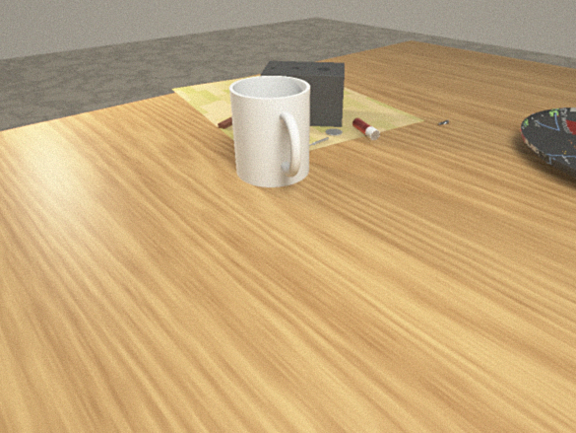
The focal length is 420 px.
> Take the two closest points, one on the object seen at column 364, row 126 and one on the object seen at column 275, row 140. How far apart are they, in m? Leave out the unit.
0.107
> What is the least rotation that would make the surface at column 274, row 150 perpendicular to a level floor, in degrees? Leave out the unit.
0
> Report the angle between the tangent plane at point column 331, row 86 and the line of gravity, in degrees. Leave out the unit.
0
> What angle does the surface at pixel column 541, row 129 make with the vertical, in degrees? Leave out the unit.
67
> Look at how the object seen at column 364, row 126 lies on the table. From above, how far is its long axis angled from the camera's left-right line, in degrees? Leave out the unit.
69
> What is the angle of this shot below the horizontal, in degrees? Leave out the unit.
33
